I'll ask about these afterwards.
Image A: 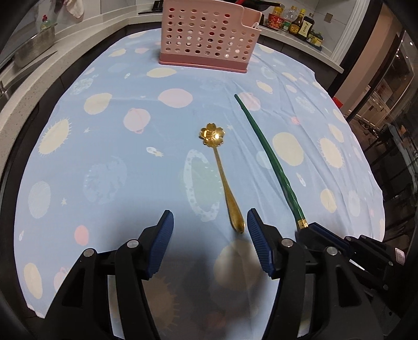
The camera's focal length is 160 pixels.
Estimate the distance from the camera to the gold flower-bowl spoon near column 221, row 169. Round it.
16 cm
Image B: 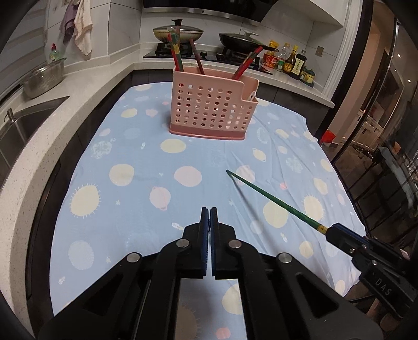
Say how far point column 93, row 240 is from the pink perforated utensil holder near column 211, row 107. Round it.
32 cm
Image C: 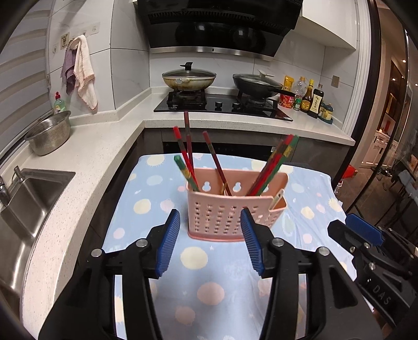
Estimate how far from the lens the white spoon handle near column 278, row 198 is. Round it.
29 cm
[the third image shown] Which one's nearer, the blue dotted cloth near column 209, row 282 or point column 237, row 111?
the blue dotted cloth near column 209, row 282
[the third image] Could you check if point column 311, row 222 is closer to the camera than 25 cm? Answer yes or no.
no
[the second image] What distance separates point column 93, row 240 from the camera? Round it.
17 cm
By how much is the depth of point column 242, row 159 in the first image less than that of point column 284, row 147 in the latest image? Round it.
8 cm
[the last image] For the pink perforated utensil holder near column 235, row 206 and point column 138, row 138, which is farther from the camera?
point column 138, row 138
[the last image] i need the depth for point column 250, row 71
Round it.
103 cm
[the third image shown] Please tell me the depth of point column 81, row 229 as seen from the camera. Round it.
25 cm
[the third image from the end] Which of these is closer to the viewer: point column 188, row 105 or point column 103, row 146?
point column 103, row 146
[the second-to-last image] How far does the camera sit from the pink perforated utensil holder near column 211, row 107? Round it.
31 cm
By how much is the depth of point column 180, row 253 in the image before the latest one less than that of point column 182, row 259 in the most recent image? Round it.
21 cm
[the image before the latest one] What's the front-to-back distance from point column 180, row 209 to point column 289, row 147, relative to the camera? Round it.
17 cm
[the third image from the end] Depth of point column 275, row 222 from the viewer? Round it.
14 cm
